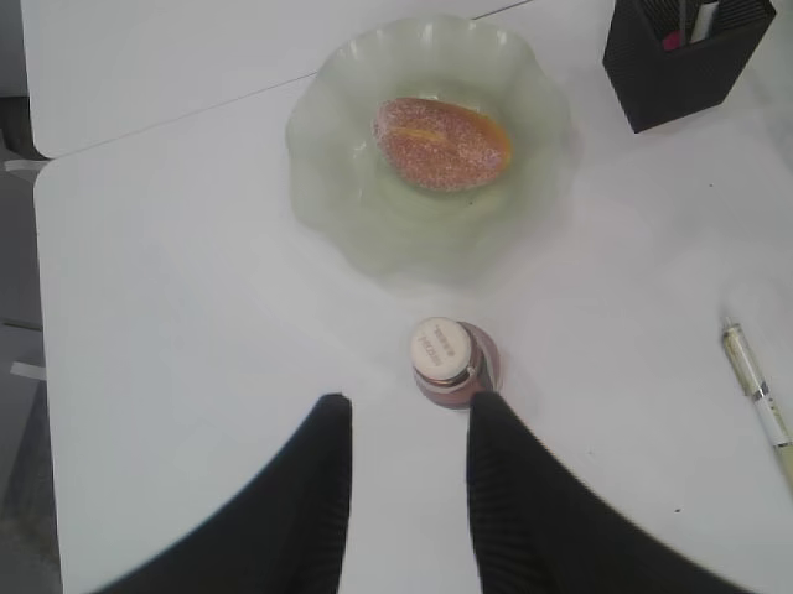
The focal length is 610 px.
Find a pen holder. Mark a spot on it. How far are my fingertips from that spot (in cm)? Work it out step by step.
Where the fingertips would meet: at (408, 437), depth ~ 12.0 cm
Pen holder: at (662, 86), depth ~ 42.4 cm
Forward = object depth - fingertip depth = 42.4 - 12.0 = 30.4 cm
Right of the fingertips ~ 18.0 cm
Down from the fingertips ~ -16.3 cm
Total distance = sqrt(forward**2 + right**2 + down**2) = sqrt(30.4**2 + 18.0**2 + (-16.3)**2) = 38.9 cm
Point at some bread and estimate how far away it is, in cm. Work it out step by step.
Position in the image: (444, 147)
Edges: (373, 129), (509, 163)
Apparent size = sqrt((509 - 373)**2 + (163 - 129)**2) = 140 px
Real size ~ 11.1 cm
Distance from the camera = focal length * real size / apparent size = 610 * 11.1 / 140 = 48.4 cm
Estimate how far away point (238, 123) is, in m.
0.56
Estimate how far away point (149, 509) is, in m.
0.49
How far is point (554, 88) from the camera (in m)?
0.46
